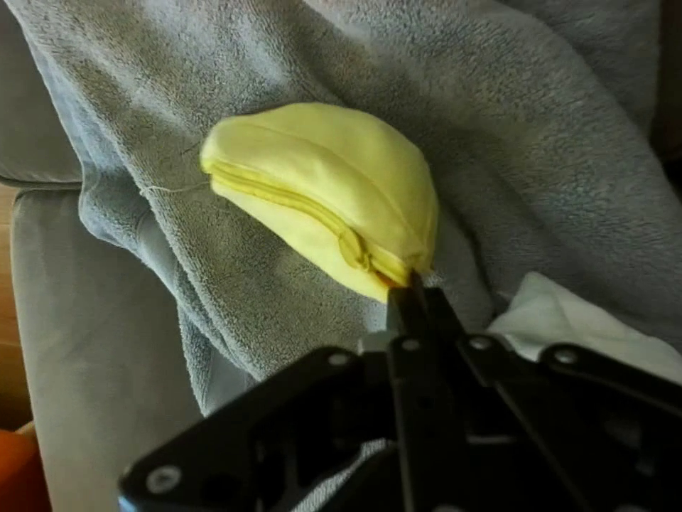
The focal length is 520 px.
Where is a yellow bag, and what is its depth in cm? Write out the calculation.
Position in the image: (315, 185)
Edge pixels: (242, 115), (434, 256)
Size in pixels = sqrt((434 - 242)^2 + (256 - 115)^2) = 238 px
Physical size ≈ 9.1 cm
Depth = focal length * physical size / size in pixels = 520 * 9.1 / 238 = 19.9 cm
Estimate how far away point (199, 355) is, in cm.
37.5
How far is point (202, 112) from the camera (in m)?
0.335
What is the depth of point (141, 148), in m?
0.355
